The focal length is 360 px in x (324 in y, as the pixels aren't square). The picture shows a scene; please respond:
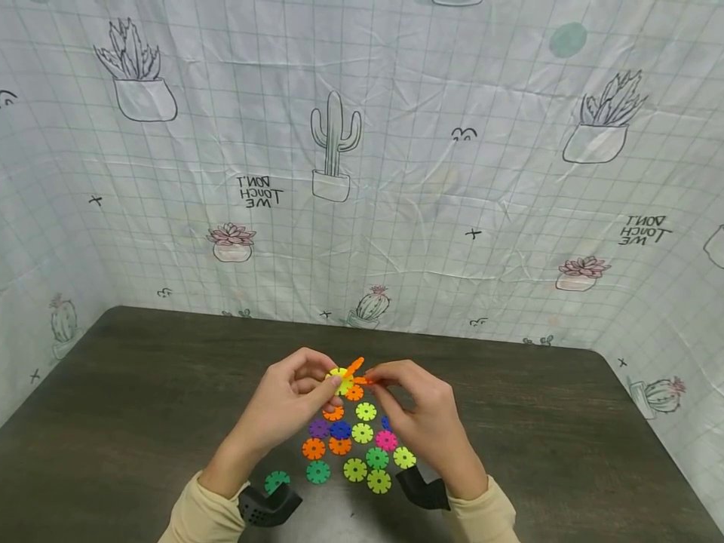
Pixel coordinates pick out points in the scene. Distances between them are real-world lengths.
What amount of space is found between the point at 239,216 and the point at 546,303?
0.577m

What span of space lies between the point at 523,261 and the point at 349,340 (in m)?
0.352

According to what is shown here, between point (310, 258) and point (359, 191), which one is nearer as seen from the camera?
point (359, 191)

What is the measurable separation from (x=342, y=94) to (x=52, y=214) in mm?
457

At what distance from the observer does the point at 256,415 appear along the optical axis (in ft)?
1.143

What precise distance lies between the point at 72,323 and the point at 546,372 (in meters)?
0.858

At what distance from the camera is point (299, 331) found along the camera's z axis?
2.350 ft

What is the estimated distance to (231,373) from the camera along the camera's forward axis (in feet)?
2.013

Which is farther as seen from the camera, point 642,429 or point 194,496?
point 642,429

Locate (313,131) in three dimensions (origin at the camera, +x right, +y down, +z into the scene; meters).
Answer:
(-0.067, -0.215, 0.502)

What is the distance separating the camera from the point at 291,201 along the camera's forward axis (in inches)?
22.71

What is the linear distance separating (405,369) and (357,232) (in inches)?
11.52

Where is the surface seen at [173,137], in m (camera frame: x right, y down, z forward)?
(-0.265, -0.210, 0.502)

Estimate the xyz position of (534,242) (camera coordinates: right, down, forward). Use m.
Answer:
(0.281, -0.053, 0.604)

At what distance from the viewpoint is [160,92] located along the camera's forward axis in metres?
0.463

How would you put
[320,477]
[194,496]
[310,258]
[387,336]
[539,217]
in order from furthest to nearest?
[387,336]
[310,258]
[539,217]
[320,477]
[194,496]

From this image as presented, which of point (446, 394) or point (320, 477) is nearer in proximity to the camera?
point (446, 394)

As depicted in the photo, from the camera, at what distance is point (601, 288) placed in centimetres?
66.3

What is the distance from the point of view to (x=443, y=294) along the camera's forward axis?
0.675m

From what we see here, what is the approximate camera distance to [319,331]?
72.1 centimetres

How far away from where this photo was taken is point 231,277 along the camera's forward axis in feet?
2.169

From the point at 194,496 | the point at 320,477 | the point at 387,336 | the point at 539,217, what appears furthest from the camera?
the point at 387,336

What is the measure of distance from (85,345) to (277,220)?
1.382 feet
